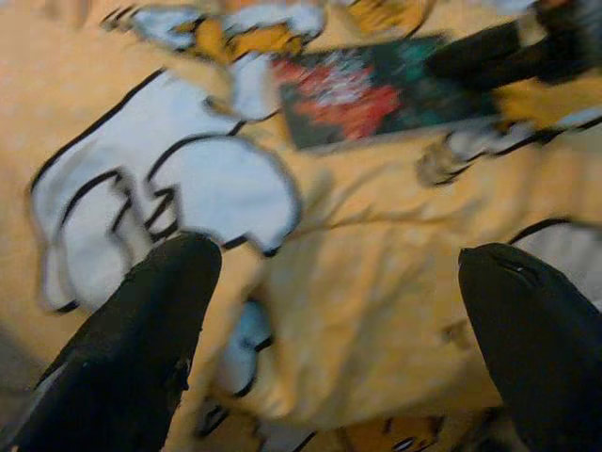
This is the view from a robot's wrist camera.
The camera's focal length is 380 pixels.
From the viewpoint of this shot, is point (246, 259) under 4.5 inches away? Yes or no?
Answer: no
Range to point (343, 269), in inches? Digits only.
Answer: 12.1
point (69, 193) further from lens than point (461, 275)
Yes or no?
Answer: yes
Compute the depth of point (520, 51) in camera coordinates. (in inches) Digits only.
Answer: 12.2
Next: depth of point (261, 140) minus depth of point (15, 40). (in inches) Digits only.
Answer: -2.2
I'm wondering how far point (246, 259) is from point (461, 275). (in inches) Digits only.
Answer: 7.2
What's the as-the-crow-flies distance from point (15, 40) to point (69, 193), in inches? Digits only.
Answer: 7.4
